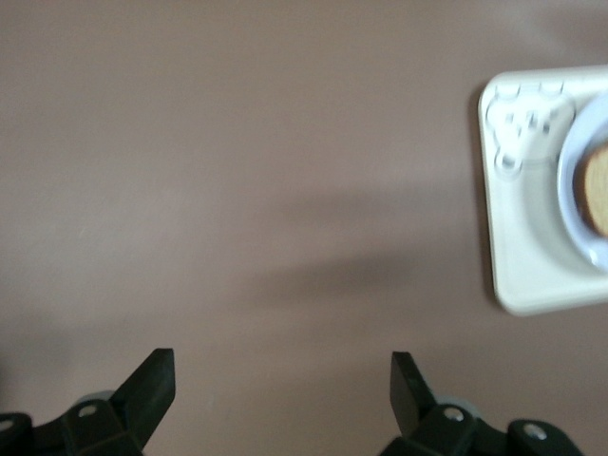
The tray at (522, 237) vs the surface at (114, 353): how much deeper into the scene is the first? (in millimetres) That's about 60 millimetres.
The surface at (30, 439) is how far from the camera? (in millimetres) Estimated at 100 millimetres.
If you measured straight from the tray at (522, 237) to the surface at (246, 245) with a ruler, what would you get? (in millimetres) Approximately 319 millimetres.
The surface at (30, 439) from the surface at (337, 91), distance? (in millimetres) They're about 372 millimetres apart.
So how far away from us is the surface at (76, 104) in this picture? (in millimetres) The surface at (76, 104) sits about 355 millimetres away.
